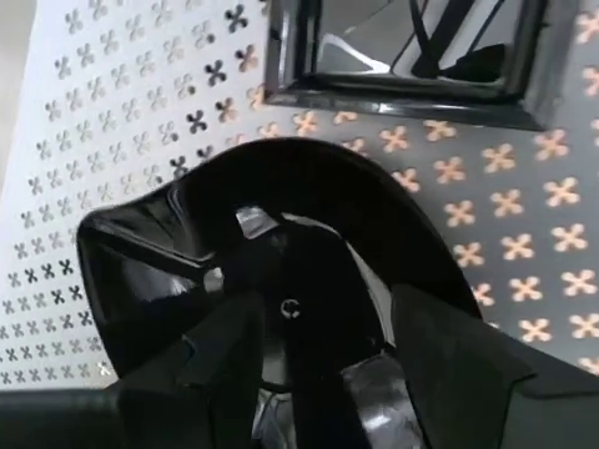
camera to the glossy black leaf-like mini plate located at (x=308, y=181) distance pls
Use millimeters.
103 millimeters
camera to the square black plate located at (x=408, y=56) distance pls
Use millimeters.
96 millimeters
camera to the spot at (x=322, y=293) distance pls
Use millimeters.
110 millimeters
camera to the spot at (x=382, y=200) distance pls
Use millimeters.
99 millimeters
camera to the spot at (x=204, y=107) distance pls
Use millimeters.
120 millimeters
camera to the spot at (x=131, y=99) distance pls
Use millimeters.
130 millimeters
